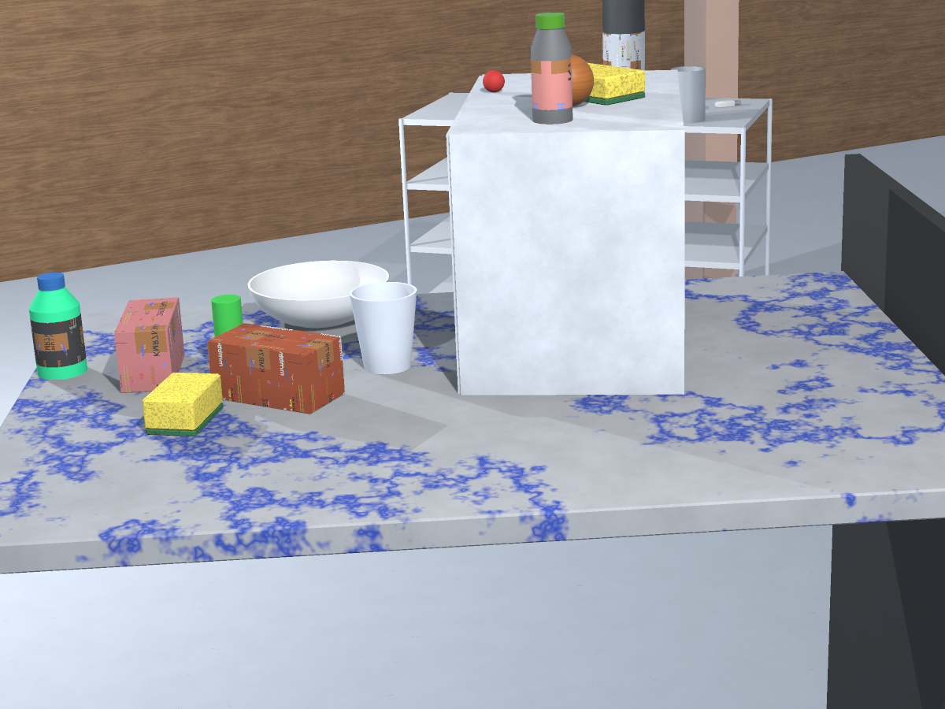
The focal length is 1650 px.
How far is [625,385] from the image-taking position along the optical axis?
176.1cm

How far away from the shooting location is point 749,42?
591.2 centimetres

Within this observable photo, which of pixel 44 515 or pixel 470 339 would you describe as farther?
pixel 470 339

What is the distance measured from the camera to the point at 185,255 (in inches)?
203.83

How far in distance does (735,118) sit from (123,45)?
7.599 ft

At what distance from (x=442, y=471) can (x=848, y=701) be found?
0.95 metres

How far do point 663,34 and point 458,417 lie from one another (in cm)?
425.3

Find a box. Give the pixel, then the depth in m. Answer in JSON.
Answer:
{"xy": [278, 367], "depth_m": 1.747}

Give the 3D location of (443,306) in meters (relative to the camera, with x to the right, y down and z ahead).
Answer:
(-0.037, -0.062, 2.096)

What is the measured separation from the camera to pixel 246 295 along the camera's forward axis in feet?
15.51

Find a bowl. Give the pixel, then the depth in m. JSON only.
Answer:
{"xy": [313, 287], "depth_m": 2.124}

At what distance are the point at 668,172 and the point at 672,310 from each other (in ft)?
0.48

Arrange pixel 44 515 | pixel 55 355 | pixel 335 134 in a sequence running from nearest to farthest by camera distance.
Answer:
pixel 44 515 < pixel 55 355 < pixel 335 134

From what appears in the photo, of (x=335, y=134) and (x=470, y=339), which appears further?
(x=335, y=134)

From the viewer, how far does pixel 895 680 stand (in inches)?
79.97

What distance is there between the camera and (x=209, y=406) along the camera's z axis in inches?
68.18

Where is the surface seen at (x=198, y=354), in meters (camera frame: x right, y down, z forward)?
(-0.326, 0.000, 1.953)

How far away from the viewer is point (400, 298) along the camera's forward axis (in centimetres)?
182.3

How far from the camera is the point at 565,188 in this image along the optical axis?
5.567 feet
